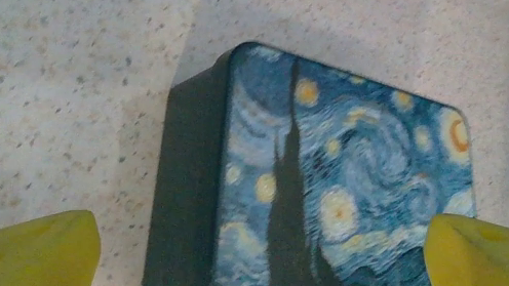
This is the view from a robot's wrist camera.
Operator question: is the box seen at (338,200) to the gripper's left in this view?
[A] No
[B] Yes
A
